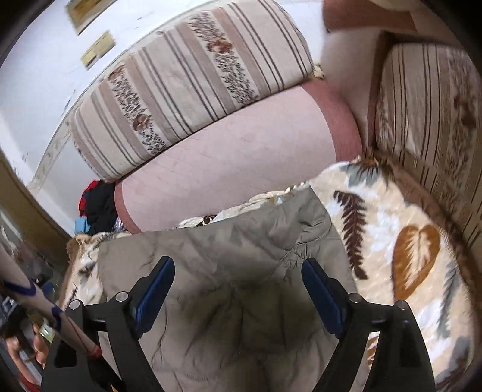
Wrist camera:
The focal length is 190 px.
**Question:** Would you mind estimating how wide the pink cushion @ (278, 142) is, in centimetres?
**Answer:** The estimated width of the pink cushion @ (278, 142) is 21.8 cm.

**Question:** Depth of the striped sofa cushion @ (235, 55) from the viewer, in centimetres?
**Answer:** From where the picture was taken, the striped sofa cushion @ (235, 55) is about 34.2 cm away.

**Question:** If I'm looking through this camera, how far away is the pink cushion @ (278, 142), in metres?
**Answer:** In camera coordinates, the pink cushion @ (278, 142) has a depth of 0.406 m.

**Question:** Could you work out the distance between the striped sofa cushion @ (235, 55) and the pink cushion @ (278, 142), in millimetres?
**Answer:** The real-world distance between the striped sofa cushion @ (235, 55) and the pink cushion @ (278, 142) is approximately 253 mm.

